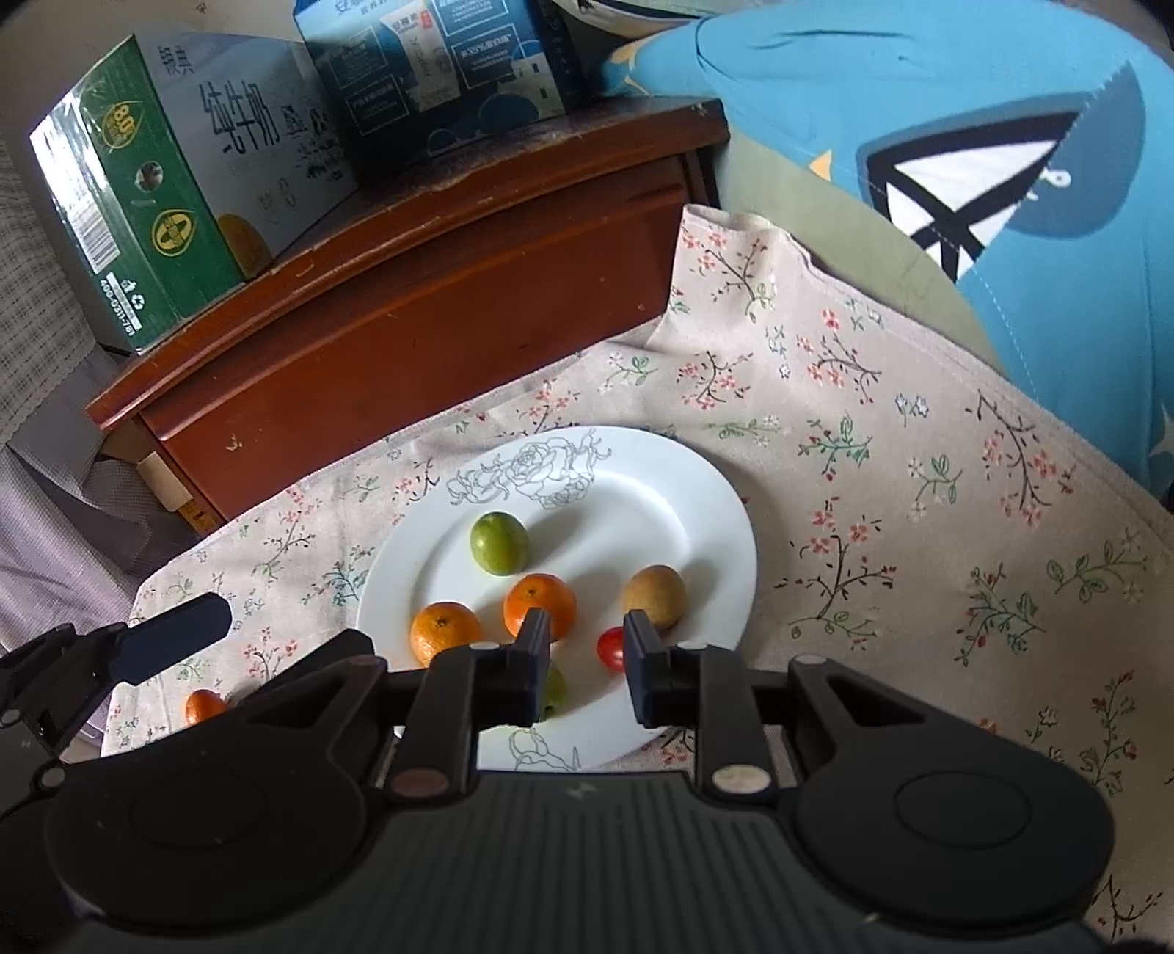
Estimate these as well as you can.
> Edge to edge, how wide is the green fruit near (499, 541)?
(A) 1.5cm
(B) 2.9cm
B
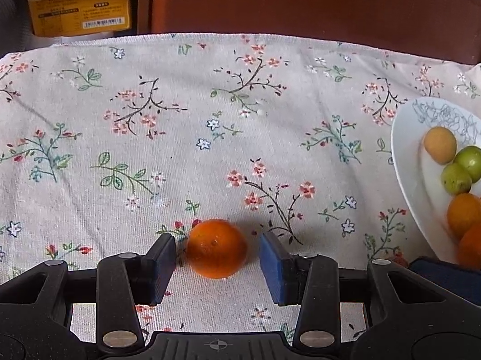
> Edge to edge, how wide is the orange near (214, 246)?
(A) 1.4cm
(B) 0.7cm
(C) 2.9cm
C
